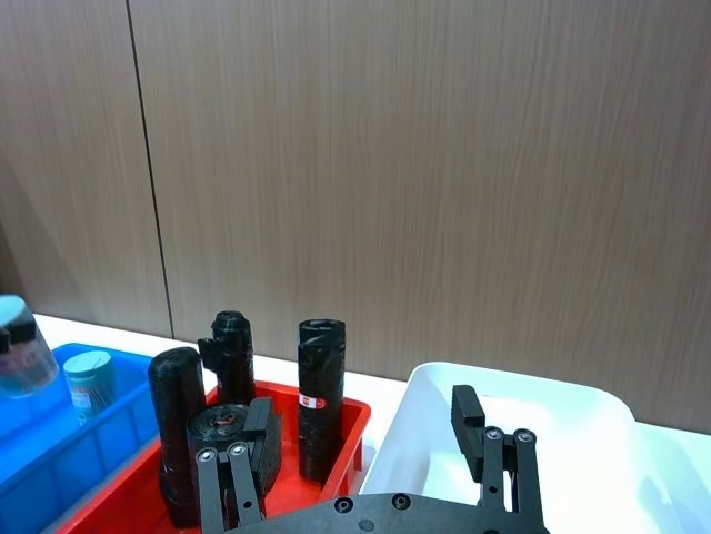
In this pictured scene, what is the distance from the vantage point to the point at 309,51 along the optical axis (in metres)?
0.538

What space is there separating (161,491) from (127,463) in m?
0.113

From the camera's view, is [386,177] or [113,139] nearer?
[386,177]

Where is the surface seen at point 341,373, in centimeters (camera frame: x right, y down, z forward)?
(-1.2, 10.3, 42.9)

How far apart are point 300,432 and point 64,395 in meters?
0.344

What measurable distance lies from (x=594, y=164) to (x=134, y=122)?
0.619 metres

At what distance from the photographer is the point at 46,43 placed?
64.7 cm

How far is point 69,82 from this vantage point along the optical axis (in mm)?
657

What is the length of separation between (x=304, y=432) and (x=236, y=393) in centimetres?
8.4

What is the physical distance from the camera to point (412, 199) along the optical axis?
0.551m

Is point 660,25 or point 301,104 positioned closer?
point 660,25

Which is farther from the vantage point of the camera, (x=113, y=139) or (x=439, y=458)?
(x=113, y=139)

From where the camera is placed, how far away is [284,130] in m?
0.578

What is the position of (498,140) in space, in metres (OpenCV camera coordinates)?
(0.166, -0.145, 0.499)

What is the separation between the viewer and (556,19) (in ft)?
1.463

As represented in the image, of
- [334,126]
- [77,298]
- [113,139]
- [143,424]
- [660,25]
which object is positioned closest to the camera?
[660,25]

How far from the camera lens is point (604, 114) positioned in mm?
456

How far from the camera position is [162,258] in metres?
0.699

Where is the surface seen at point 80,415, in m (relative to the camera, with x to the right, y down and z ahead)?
(-0.319, 0.173, 0.507)

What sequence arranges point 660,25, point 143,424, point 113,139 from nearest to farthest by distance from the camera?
point 660,25
point 143,424
point 113,139

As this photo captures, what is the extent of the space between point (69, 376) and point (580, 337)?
603 mm

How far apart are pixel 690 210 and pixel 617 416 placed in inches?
9.29

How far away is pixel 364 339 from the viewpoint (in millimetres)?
633
